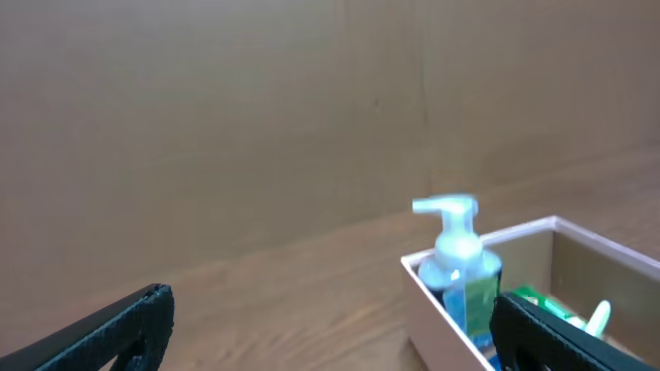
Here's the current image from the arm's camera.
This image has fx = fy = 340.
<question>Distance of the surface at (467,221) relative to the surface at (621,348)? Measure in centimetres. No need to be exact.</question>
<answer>about 20 cm</answer>
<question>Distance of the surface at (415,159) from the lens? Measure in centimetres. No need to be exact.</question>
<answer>about 68 cm</answer>
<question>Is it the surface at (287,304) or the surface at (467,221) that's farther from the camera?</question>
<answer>the surface at (287,304)</answer>
